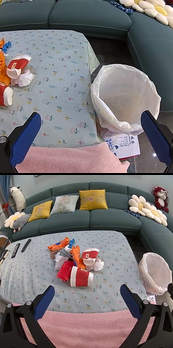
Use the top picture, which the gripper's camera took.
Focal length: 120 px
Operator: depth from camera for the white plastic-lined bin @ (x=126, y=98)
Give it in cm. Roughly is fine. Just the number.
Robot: 55
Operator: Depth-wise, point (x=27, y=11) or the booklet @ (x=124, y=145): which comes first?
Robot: booklet @ (x=124, y=145)
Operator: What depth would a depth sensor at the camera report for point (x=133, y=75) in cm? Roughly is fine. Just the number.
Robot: 47
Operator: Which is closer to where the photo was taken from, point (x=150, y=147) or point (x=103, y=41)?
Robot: point (x=150, y=147)
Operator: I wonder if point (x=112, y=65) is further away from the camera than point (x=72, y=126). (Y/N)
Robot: Y
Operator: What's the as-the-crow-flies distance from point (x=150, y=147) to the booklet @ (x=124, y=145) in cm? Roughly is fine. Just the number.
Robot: 36
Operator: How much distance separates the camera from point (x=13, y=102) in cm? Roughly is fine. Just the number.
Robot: 34
